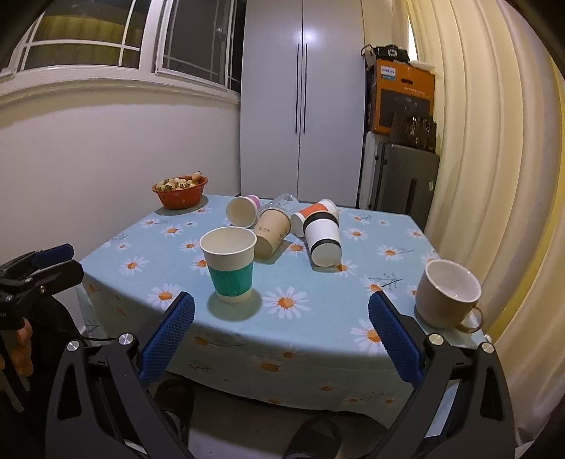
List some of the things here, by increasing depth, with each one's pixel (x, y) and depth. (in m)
1. ceramic mug: [447, 292]; 0.252 m
2. white green paper cup: [229, 251]; 0.300 m
3. white black paper cup: [321, 230]; 0.375 m
4. brown paper cup: [273, 225]; 0.396 m
5. black slipper: [174, 397]; 0.414 m
6. orange white paper cup: [298, 219]; 0.449 m
7. clear plastic cup: [287, 203]; 0.482 m
8. pink white paper cup: [242, 211]; 0.495 m
9. orange plastic basket: [187, 197]; 0.590 m
10. orange cardboard box: [397, 86]; 1.013 m
11. gray suitcase: [405, 178]; 1.089 m
12. white wardrobe: [302, 98]; 1.443 m

